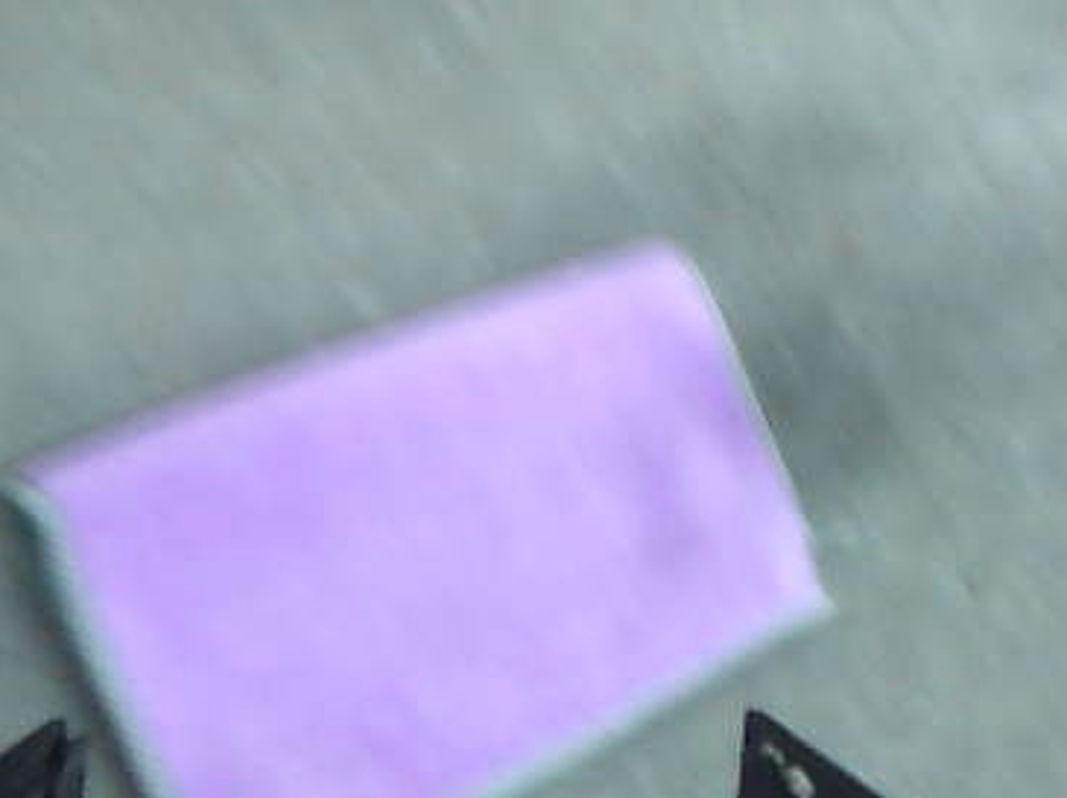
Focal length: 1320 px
width (the purple cloth) = 0.134 m
distance from camera to the purple cloth = 0.370 m
